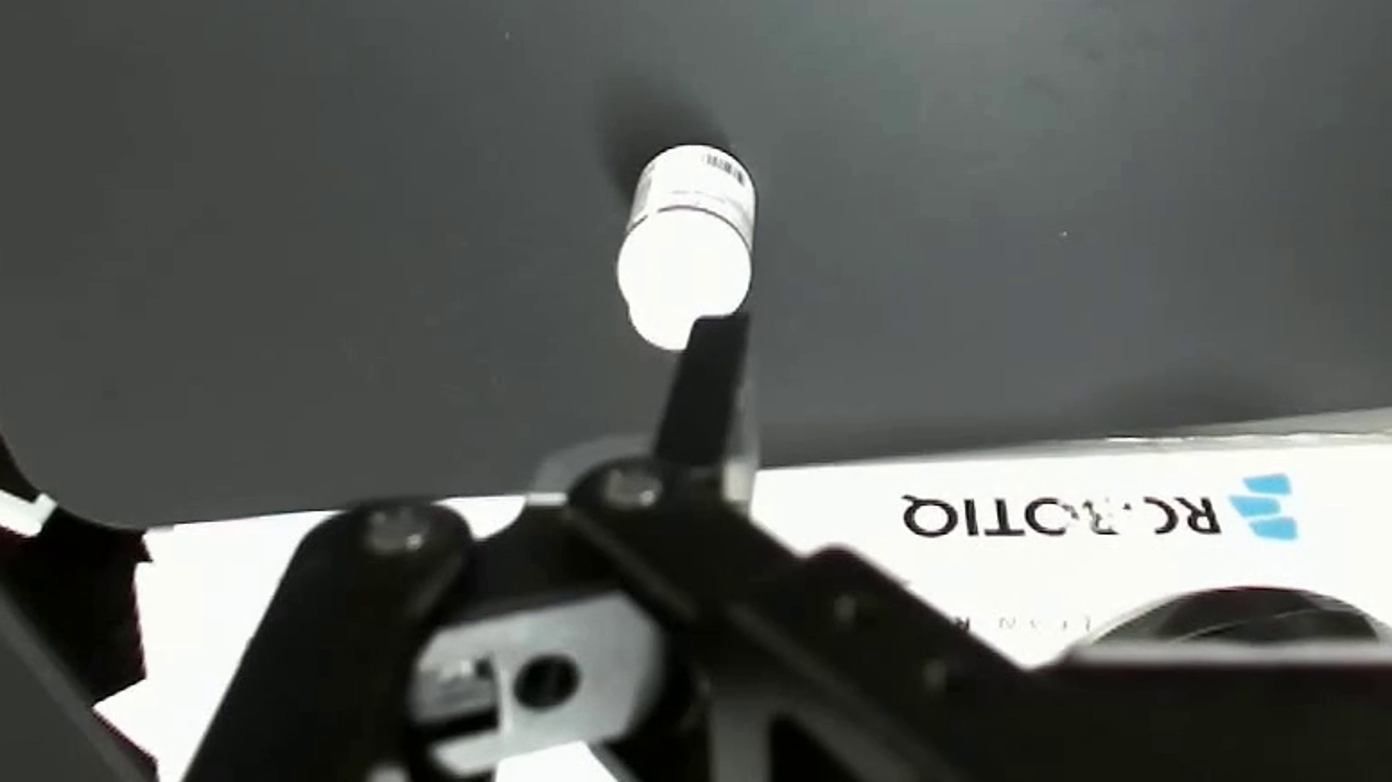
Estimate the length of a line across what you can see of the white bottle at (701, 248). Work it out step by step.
Actual span ≈ 5.3 cm
Opposite edges: (622, 243), (749, 252)
Apparent span = √((749 - 622)² + (252 - 243)²) = 127 px
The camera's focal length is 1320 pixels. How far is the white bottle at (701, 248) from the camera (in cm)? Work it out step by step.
Depth = focal length × actual span / apparent span = 1320 × 5.3 / 127 = 55.1 cm
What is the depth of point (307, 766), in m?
0.083
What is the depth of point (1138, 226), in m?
0.651
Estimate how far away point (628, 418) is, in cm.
69.3
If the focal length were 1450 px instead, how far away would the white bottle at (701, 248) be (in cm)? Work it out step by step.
Depth = focal length × actual span / apparent span = 1450 × 5.3 / 127 = 60.5 cm
